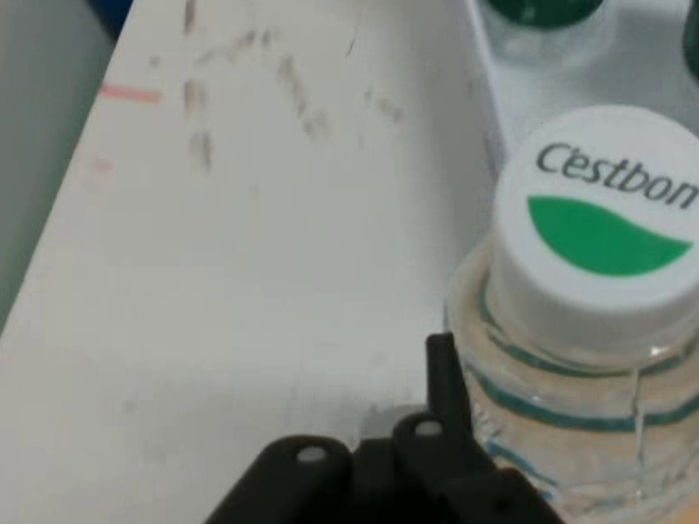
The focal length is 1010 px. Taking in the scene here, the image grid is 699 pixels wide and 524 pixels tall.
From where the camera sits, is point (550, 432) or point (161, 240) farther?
point (161, 240)

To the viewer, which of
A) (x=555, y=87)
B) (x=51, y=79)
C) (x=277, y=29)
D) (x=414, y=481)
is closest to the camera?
(x=414, y=481)

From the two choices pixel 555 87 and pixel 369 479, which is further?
pixel 555 87

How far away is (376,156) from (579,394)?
0.322 metres

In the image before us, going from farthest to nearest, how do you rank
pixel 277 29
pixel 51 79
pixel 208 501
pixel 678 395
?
1. pixel 51 79
2. pixel 277 29
3. pixel 208 501
4. pixel 678 395

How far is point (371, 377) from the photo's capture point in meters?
0.426

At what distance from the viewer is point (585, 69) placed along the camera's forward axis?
0.470 metres

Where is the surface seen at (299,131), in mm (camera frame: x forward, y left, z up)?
(486, 24, 62)

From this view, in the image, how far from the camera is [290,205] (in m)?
0.469

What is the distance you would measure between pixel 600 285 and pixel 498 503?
4.0cm

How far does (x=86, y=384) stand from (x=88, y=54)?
37.4 centimetres

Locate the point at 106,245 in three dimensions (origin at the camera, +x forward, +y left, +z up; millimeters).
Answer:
(477, 111, 8)

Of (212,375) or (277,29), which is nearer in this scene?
(212,375)

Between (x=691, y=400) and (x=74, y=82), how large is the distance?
25.40 inches

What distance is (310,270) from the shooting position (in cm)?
45.3

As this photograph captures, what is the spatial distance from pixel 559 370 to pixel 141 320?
32.5 centimetres

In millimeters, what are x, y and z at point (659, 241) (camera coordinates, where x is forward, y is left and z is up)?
(143, -44, 3)

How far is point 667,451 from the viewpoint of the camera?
16.7 centimetres

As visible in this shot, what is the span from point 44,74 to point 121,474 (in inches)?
14.31

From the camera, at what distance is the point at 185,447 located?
427 millimetres

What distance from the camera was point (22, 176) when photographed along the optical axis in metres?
0.678

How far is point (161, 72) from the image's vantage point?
1.686 ft

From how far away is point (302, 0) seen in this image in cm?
51.9
